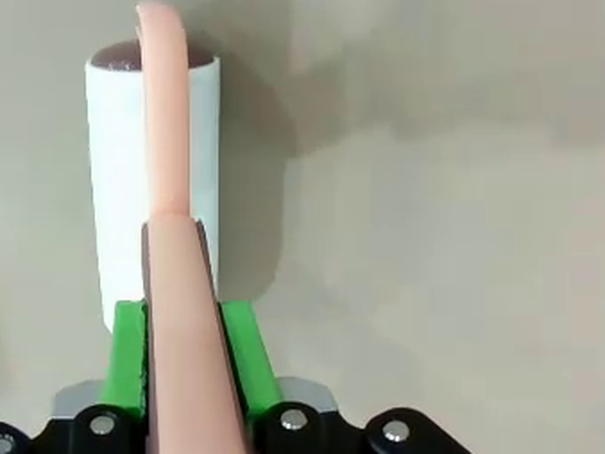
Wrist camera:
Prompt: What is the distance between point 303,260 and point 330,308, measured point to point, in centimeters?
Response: 2.2 cm.

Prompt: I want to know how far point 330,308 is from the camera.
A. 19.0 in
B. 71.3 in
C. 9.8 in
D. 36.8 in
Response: C.

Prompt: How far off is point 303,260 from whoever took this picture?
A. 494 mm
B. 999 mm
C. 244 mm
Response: C.

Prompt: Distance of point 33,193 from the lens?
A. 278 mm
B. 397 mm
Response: A.

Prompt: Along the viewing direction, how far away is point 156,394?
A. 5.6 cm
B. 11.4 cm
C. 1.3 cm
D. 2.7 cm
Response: B.

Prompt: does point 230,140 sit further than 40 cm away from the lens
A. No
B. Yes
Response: A.

